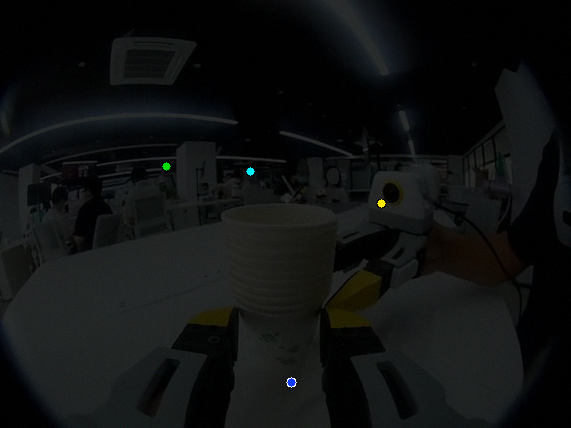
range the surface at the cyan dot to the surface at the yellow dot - 561 centimeters
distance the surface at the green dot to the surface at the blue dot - 673 centimeters
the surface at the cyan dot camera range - 547 centimeters
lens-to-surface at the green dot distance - 527 centimeters
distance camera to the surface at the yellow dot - 19 centimeters
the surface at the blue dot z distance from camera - 14 centimeters
